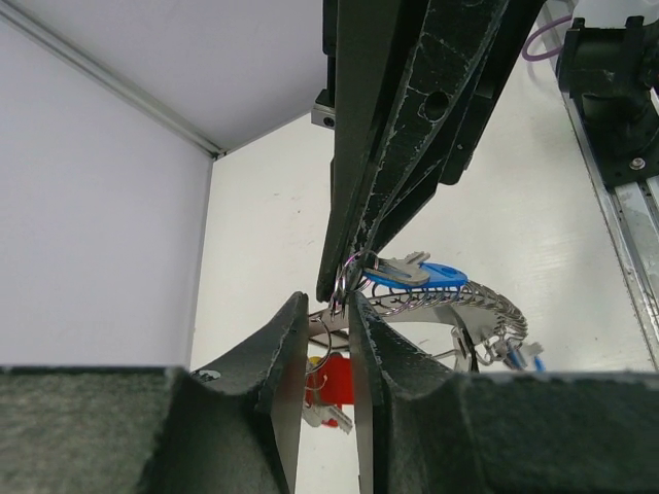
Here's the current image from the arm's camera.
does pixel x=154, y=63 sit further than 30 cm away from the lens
Yes

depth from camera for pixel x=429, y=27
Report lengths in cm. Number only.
12.1

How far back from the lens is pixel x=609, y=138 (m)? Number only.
0.473

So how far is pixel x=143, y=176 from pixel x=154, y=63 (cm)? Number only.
21.9

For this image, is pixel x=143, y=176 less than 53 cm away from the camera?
No

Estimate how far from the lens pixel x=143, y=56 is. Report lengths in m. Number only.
0.750

